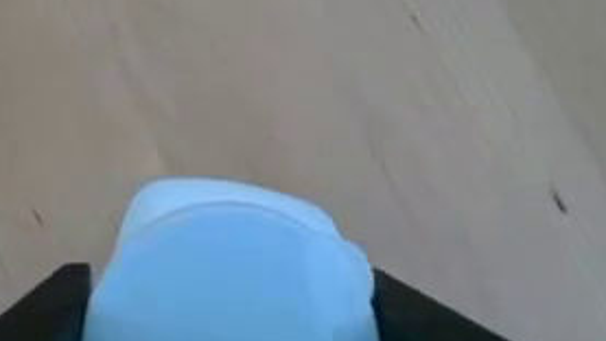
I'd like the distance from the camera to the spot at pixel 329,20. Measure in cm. 18.2 cm
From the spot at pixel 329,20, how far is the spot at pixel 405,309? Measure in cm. 10.6 cm
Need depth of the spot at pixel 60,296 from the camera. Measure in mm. 86 mm
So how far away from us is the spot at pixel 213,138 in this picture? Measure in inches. 6.8 in
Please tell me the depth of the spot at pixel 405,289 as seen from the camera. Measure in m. 0.098 m
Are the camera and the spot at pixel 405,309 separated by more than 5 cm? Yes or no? yes
